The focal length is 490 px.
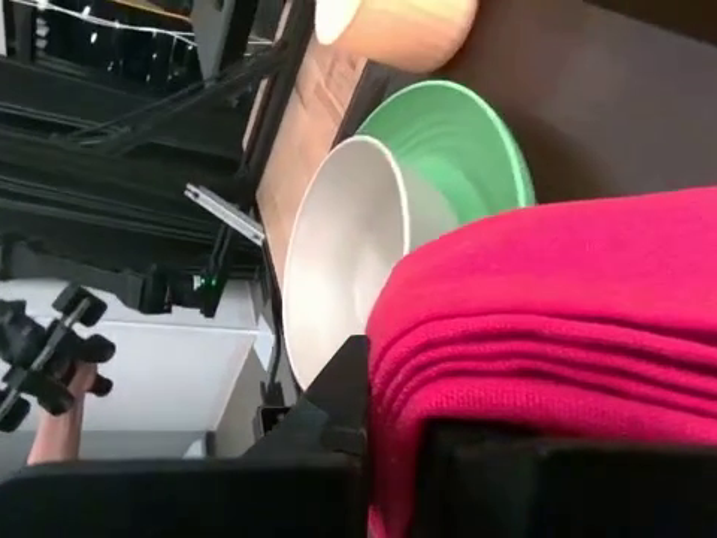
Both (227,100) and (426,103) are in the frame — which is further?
(227,100)

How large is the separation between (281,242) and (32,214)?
235.2 cm

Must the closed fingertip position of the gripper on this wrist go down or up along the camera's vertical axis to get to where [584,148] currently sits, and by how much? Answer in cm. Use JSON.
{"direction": "up", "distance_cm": 7.9}

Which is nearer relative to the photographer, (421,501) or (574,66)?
(421,501)

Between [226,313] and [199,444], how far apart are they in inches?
43.14

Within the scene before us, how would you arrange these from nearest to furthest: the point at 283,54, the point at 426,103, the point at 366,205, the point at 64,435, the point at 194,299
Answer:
the point at 426,103
the point at 366,205
the point at 64,435
the point at 283,54
the point at 194,299

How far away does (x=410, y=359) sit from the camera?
8.3cm

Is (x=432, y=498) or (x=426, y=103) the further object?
(x=426, y=103)

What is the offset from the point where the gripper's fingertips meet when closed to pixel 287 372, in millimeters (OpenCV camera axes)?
(-85, 99, 436)

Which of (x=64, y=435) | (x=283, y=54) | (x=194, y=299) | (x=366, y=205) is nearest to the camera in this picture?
(x=366, y=205)

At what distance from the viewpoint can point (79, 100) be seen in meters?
2.372

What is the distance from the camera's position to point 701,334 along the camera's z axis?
78 millimetres

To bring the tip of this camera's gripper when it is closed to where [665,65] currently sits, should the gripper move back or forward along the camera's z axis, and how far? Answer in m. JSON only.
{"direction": "forward", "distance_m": 0.109}

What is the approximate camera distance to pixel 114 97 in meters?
2.569

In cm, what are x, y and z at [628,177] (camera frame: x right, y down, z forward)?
(12.2, -4.2, 22.7)

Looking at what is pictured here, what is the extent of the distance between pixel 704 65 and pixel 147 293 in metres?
0.792

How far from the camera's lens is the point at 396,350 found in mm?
89

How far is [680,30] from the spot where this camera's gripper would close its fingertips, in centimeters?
20.5

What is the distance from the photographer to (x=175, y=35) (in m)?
3.012

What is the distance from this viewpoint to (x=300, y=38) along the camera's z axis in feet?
2.147

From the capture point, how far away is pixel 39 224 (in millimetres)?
2390

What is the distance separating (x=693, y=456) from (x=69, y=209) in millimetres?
2788

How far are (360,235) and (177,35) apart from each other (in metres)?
3.228

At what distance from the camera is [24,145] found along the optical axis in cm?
60.4

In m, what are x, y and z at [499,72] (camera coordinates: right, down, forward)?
(0.088, -0.124, 0.310)

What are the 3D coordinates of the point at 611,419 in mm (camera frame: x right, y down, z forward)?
(38, 22, 74)

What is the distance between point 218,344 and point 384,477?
314.1 centimetres
